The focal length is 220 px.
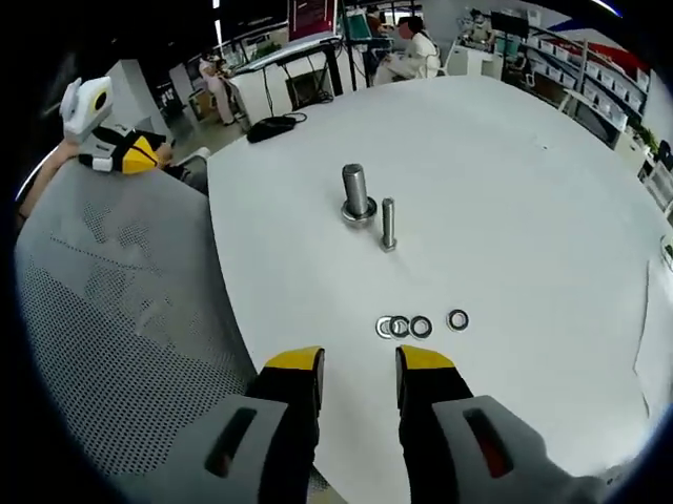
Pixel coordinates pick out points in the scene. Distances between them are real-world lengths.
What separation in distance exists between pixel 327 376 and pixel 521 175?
0.370m

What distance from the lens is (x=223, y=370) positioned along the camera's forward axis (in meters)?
0.171

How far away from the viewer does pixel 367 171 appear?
0.289 m

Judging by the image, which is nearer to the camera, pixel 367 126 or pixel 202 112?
pixel 367 126

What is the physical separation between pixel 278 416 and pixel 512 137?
20.97 inches

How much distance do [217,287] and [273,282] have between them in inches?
3.84

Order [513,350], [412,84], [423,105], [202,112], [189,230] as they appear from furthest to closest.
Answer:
[202,112] > [412,84] > [423,105] > [189,230] > [513,350]

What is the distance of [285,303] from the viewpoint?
0.647 feet

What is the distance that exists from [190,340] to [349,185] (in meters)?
0.232

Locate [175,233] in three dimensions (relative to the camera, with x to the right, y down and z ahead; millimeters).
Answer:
(-240, -23, 236)

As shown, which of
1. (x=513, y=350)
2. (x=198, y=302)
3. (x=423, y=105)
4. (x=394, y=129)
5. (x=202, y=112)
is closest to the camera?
(x=513, y=350)

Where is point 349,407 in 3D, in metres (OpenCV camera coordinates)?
(0.000, 0.122, 0.140)

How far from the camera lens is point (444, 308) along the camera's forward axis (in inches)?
6.89

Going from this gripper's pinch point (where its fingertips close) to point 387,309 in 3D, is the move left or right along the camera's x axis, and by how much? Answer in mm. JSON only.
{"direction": "right", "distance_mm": 21}

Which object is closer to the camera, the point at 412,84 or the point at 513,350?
the point at 513,350

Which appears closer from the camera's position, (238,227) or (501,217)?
(501,217)

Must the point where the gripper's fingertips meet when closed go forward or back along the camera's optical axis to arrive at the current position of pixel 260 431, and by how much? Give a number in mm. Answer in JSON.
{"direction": "back", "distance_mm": 81}

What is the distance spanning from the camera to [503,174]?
0.259 metres

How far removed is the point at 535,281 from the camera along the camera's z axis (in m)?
0.169

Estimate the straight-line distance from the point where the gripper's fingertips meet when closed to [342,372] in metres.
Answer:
0.054

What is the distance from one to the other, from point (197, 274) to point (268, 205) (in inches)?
5.30

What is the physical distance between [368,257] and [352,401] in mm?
131

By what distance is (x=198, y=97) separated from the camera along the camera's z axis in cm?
339.3

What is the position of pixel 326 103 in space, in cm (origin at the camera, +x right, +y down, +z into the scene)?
(-6.1, -38.5, 48.7)

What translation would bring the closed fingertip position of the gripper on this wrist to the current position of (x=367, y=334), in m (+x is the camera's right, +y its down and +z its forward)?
(0.003, 0.013, 0.045)

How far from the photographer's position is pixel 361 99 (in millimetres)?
475

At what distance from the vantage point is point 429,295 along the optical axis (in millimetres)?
183
